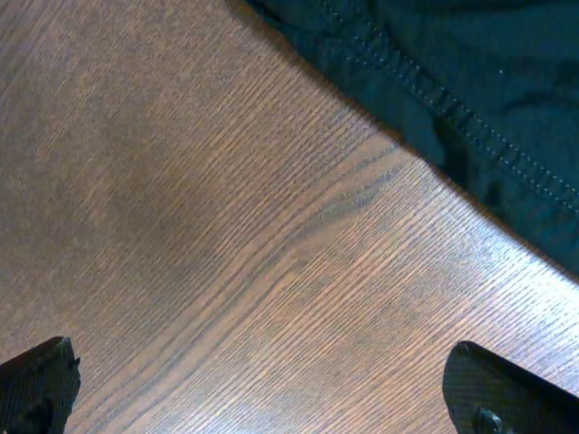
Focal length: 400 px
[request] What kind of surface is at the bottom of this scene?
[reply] It is a brown surface with a wood-grain pattern.
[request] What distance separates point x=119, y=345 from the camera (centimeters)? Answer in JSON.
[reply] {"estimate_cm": 21.6}
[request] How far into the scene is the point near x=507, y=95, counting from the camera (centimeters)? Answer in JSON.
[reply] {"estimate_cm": 18.0}
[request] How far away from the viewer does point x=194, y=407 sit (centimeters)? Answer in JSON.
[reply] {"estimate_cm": 22.0}
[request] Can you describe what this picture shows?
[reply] A dark piece of fabric with stitching along its edge lies on a brown wood-grain surface, with two black gripper tips at the lower corners.
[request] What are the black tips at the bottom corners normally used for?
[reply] Gripping and picking up objects
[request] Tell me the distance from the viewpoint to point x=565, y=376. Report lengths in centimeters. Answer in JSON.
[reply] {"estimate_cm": 20.3}
